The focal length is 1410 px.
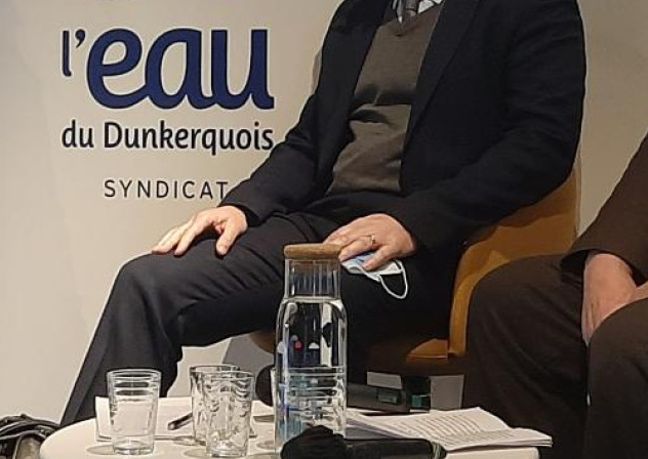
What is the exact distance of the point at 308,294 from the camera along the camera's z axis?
80.4 inches

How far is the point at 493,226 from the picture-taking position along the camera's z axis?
2785 mm

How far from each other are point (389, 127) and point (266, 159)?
21.1 inches

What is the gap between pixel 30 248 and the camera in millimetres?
3590

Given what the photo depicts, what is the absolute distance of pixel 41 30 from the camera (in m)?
3.60

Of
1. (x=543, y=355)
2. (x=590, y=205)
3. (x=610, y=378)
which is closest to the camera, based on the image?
(x=610, y=378)

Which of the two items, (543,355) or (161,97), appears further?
(161,97)

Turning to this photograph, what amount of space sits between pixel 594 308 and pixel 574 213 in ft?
1.57

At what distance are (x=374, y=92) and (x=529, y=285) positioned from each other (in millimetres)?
692

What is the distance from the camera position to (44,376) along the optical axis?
3576 mm

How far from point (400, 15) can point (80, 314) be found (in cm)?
114

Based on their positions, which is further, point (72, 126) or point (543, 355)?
point (72, 126)

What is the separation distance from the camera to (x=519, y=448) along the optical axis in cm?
196

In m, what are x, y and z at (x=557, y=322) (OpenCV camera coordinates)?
(0.41, 0.16, 2.47)

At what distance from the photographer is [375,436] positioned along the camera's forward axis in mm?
1895

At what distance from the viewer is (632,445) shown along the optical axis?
205 centimetres

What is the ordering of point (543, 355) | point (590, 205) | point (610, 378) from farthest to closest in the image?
1. point (590, 205)
2. point (543, 355)
3. point (610, 378)

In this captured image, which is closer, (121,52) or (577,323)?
(577,323)

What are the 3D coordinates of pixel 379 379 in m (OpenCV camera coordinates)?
(0.14, 0.38, 3.60)

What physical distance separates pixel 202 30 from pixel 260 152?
339 mm

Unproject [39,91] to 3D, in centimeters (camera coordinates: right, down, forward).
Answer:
(-73, -35, 360)

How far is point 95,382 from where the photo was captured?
250cm

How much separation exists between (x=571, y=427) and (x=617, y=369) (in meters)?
0.40
